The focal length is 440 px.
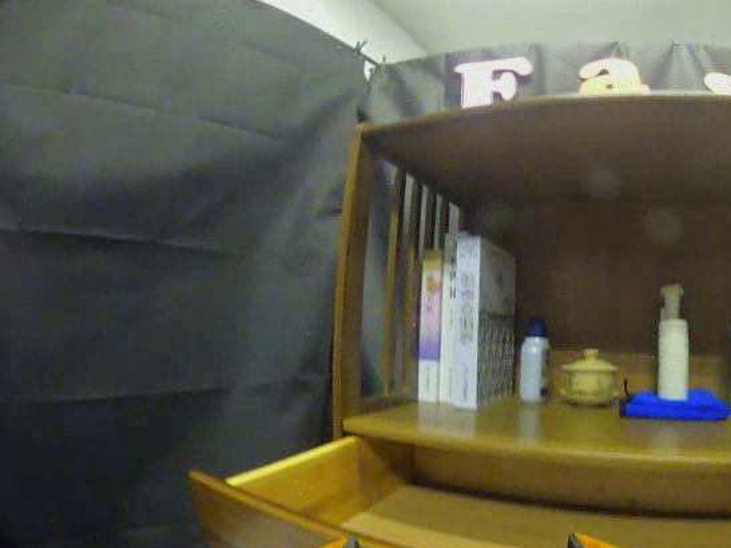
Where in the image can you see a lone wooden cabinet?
(610, 301)

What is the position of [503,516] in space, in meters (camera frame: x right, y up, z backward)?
(0.138, -0.293, -0.379)

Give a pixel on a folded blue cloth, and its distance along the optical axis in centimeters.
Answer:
(691,408), 38.2 centimeters

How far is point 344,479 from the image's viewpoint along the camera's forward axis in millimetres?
392

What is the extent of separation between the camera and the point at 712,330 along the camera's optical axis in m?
0.507

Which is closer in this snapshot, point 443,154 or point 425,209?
point 443,154

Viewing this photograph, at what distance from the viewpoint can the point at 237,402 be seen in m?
0.936

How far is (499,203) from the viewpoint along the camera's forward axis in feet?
2.373

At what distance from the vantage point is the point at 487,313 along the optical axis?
0.556 metres

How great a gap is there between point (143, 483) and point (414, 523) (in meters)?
0.663

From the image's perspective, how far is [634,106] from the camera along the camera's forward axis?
1.114 feet

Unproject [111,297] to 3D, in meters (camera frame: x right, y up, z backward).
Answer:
(-0.521, -0.022, -0.782)

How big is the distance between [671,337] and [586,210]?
0.954 feet

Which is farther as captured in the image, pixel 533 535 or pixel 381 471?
pixel 381 471

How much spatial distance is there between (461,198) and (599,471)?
52.8 cm

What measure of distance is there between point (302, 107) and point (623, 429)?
125.5 cm

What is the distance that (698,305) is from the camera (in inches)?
20.84

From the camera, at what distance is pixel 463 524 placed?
36.6 centimetres

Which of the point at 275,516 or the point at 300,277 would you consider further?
the point at 300,277
